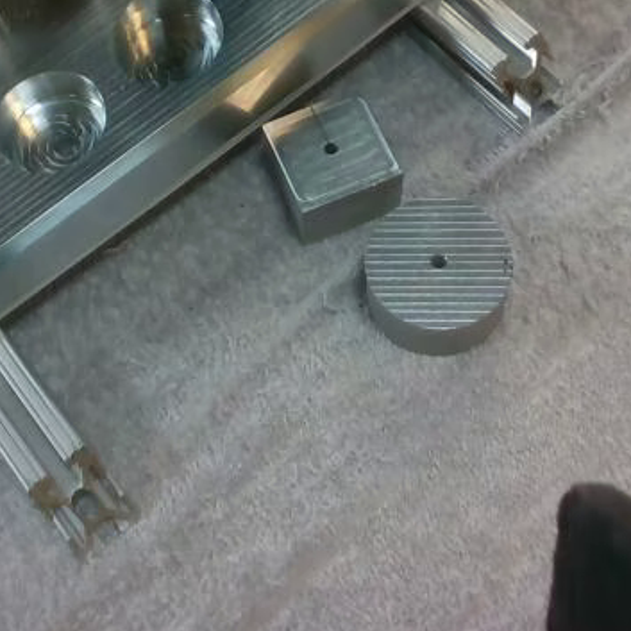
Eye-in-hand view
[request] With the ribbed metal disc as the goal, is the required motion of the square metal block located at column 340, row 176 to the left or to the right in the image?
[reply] Right.
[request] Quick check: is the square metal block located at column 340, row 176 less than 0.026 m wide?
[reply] No.
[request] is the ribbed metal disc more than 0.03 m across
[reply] Yes.
